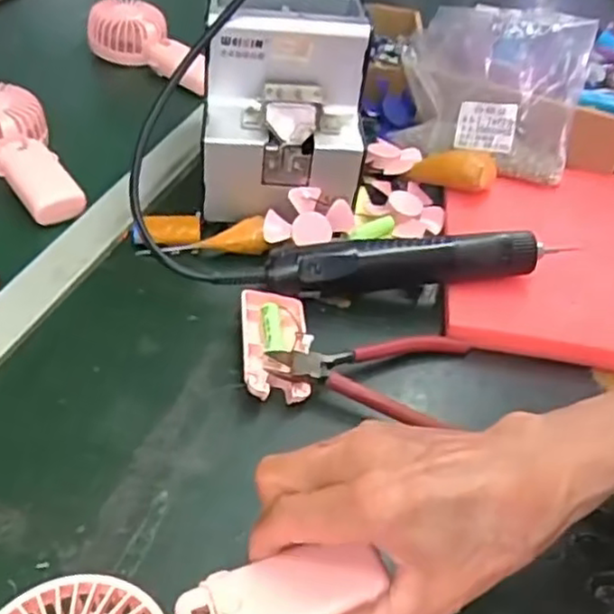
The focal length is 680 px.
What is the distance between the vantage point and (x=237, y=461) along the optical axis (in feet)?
1.322

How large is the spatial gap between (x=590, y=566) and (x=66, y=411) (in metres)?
0.316

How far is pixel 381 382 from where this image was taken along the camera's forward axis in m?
0.462

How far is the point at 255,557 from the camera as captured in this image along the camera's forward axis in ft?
0.991

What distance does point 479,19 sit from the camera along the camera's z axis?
63.9cm

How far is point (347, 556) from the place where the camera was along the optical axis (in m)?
0.296

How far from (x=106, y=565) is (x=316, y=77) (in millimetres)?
386

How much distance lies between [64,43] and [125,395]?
0.650 m

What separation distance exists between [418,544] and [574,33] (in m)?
0.494

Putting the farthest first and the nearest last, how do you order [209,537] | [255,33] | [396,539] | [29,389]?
[255,33]
[29,389]
[209,537]
[396,539]

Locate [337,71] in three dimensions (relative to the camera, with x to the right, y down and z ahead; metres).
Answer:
(0.022, -0.179, 0.543)

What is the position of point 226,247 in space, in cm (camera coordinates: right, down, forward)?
(-6.4, -4.5, 53.5)

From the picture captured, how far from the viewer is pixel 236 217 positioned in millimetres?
566

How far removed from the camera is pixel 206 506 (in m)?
0.380

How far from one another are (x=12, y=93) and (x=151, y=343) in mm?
305

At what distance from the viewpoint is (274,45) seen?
52.7 centimetres

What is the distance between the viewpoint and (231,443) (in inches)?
16.23

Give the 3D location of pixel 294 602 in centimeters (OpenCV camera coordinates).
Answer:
(-0.5, 12.7, 28.5)

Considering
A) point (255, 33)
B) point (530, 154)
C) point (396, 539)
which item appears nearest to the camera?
point (396, 539)

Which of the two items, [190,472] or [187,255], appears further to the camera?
[187,255]

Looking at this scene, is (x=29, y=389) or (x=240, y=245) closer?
(x=29, y=389)

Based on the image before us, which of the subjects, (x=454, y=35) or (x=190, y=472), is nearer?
(x=190, y=472)

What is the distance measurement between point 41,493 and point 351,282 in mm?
254
